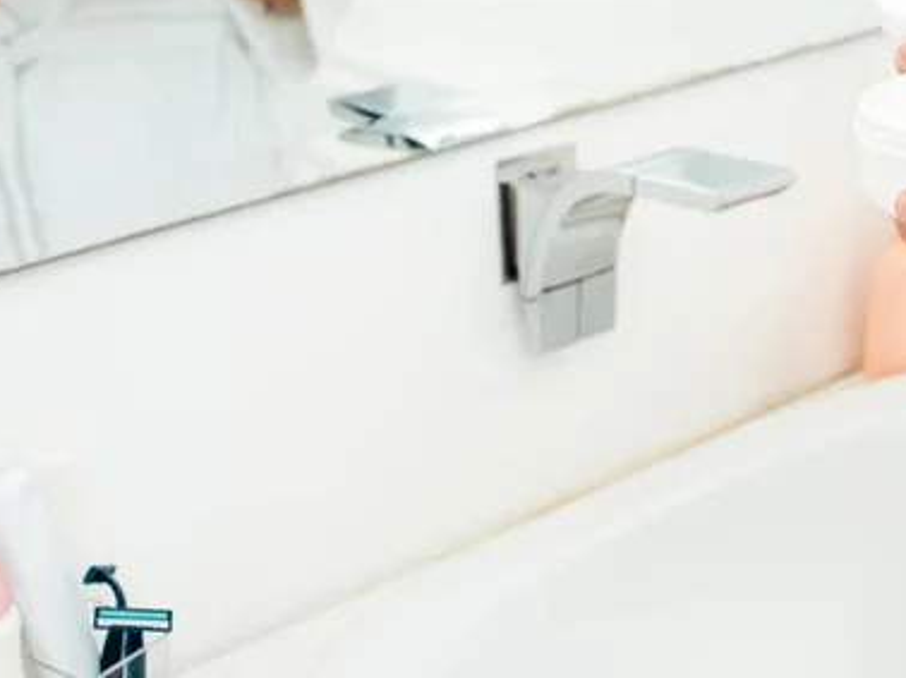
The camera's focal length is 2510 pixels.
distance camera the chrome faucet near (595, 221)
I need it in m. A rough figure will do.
about 1.48 m
